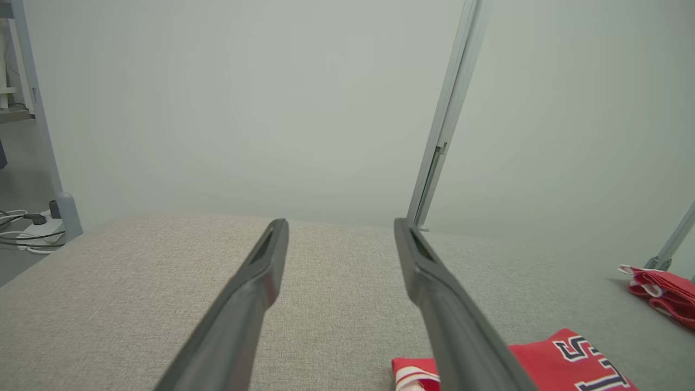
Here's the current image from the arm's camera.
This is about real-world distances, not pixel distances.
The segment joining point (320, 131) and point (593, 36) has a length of 28.9 in.
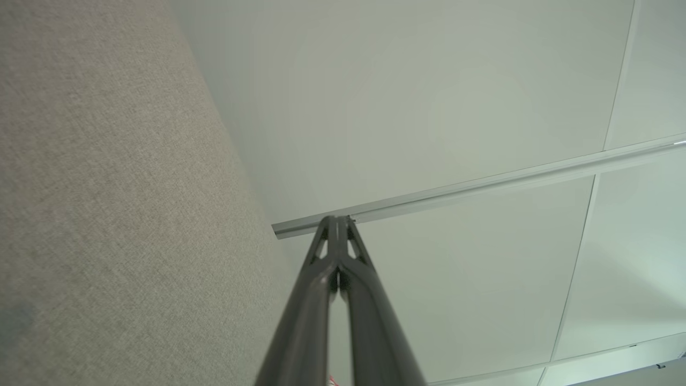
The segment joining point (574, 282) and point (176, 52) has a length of 43.9 in.
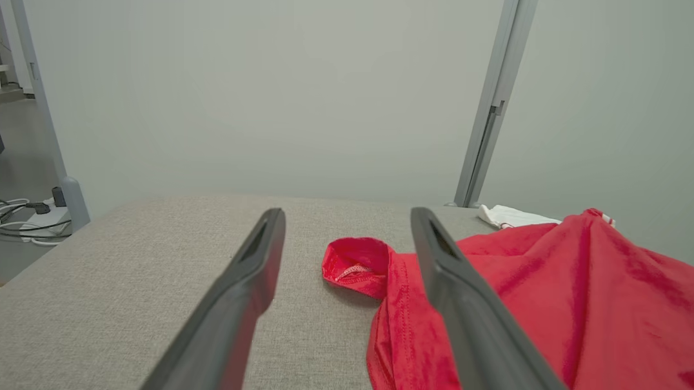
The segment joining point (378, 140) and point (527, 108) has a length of 13.9 in.
